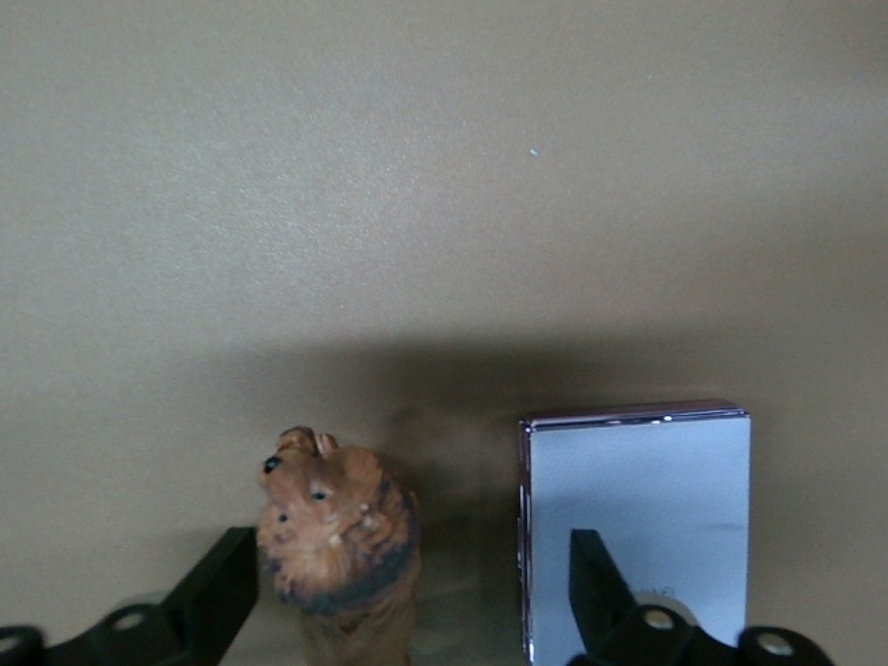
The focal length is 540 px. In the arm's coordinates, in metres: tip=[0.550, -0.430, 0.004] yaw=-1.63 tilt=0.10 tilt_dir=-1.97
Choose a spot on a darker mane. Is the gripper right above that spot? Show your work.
Darker mane: at (342, 597)
Where the gripper would land: (414, 542)
Error right in the picture ≈ -0.017 m
Error up in the picture ≈ 0.015 m (measured in the arm's xy plane; from this camera angle, the point appears below the landing spot)
Picture right, in the arm's axes = (cos(yaw), sin(yaw)) = (cos(-1.63), sin(-1.63)) = (-0.059, -0.998)
Picture up, in the arm's axes = (-sin(yaw), cos(yaw)) = (0.998, -0.059)
Move = error right * picture right + error up * picture up = -0.017 * (-0.059, -0.998) + 0.015 * (0.998, -0.059) = (0.016, 0.016) m
New position = tip + move = (0.550, -0.430) + (0.016, 0.016) = (0.566, -0.414) m
Length of the move = sqrt(0.016^2 + 0.016^2) = 0.023 m
Lined up (within 0.02 m)? 0.023 >= 0.02, so no
